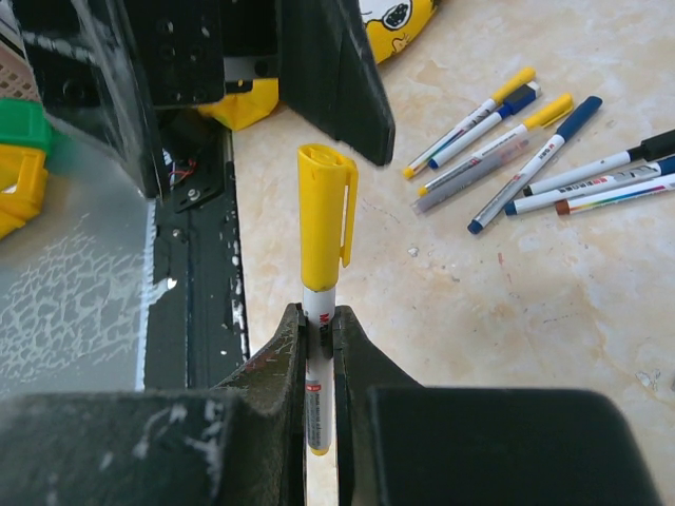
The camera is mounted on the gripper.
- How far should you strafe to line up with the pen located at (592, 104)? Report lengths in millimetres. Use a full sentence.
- Relative to the jaws, the side-to-side position of the pen located at (592, 104) is 200 millimetres right.
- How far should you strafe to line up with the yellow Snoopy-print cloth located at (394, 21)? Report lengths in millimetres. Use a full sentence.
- Relative to the jaws, the side-to-side position of the yellow Snoopy-print cloth located at (394, 21) is 64 millimetres right.
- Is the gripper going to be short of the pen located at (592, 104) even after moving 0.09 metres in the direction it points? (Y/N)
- Y.
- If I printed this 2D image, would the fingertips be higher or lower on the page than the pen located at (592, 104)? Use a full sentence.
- The fingertips are lower in the 2D image.
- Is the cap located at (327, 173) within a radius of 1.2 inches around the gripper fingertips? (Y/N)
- N.
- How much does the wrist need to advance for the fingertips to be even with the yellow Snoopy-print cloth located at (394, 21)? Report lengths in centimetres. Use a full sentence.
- The forward offset of the yellow Snoopy-print cloth located at (394, 21) from the gripper's fingertips along the gripper's pointing direction is 37.7 centimetres.
